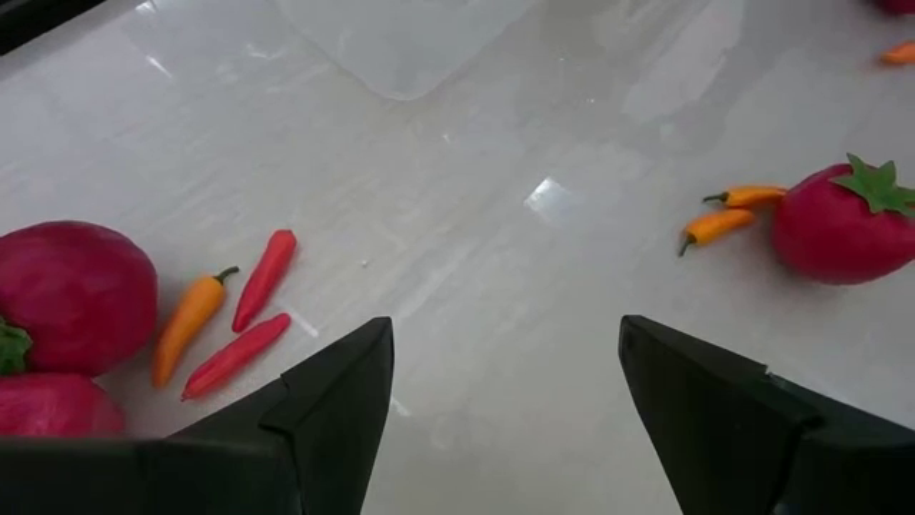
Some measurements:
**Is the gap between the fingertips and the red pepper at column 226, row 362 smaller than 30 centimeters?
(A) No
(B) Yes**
(B) Yes

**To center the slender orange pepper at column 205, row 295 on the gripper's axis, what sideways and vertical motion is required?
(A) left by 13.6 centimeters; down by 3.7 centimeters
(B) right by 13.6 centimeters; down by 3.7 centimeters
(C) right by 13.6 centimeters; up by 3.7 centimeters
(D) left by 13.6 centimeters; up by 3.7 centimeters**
(A) left by 13.6 centimeters; down by 3.7 centimeters

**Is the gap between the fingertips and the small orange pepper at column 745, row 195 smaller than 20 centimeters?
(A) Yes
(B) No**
(B) No

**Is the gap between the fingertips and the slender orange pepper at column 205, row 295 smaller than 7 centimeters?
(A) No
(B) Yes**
(A) No

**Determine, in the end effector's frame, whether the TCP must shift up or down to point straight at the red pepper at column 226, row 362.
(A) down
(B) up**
(A) down

